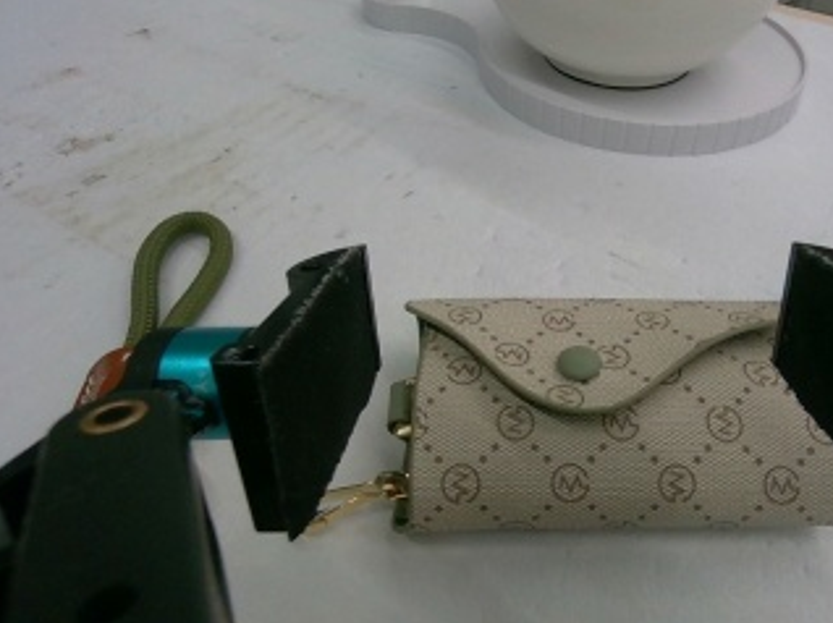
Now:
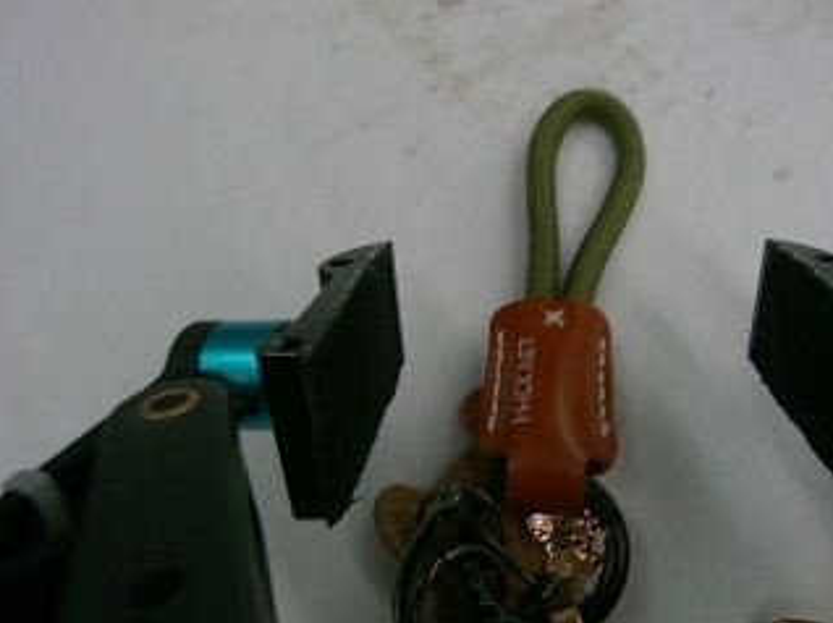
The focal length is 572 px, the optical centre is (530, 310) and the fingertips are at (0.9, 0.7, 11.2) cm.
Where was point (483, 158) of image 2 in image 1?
[110, 276]
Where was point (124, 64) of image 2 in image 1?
out of view
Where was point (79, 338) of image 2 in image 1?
out of view
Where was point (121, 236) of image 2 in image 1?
out of view
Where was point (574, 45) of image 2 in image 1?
[193, 188]
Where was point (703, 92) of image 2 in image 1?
[289, 198]
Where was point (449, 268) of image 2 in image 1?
[73, 356]
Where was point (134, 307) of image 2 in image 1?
out of view
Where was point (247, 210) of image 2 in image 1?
out of view
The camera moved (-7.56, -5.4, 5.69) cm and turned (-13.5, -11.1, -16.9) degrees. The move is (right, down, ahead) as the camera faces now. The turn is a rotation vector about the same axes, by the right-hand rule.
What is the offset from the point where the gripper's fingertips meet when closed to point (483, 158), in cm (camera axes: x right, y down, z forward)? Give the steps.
Same point in image 1: (110, 276)
Lens distortion: small
With the camera's turn undone = (110, 276) rotated by (13.5, 11.1, 16.9) degrees = (285, 48)
Parallax in x = 285 - 483 = -198 px
Pixels from centre = 285 - 530 = -245 px
Depth = (focal length * move right - pixels from centre * move ahead) / parallax = (572 * (-7.56) - (-245) * 5.69) / (-198) = (-4324.32 - (-1394.05)) / (-198) = -2930.27 / (-198) = 14.8 cm
Right of the camera = (x - centre x) * depth / focal length = (483 - 530) * 14.8 / 572 = -1.2 cm
Down from the camera = (y - centre y) * depth / focal length = (158 - 310) * 14.8 / 572 = -3.9 cm
From the fingertips = (right, down, depth) - fingertips = (-1.2, -3.9, 14.8) - (0.9, 0.7, 11.2) = (-2.1, -4.6, 3.6) cm
Between the fingers? no
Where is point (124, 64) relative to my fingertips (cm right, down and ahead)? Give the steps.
Same point in image 1: out of view, so can't triangulate
Depth by eye: about 15.5 cm
Right of the camera: about -11.2 cm
Down from the camera: about -6.8 cm
From the fingertips = (right, down, depth) - fingertips = (-11.2, -6.8, 15.5) - (0.9, 0.7, 11.2) = (-12.1, -7.5, 4.3) cm
Between the fingers? no
